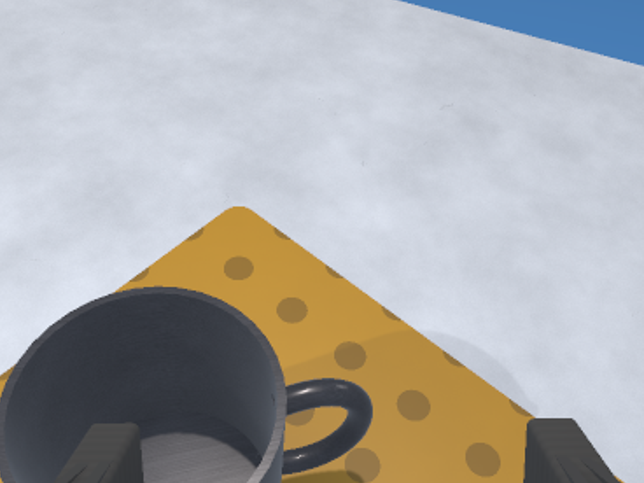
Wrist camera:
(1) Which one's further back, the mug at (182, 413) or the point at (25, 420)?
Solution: The mug at (182, 413)
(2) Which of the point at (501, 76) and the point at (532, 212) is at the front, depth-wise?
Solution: The point at (532, 212)
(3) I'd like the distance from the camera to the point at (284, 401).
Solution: 8.8 inches
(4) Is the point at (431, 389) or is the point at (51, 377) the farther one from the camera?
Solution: The point at (431, 389)
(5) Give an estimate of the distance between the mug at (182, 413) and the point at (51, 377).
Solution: 3.4 inches
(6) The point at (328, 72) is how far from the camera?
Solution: 19.6 inches
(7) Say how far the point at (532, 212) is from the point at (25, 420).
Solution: 12.2 inches
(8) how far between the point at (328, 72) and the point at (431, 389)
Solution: 10.1 inches
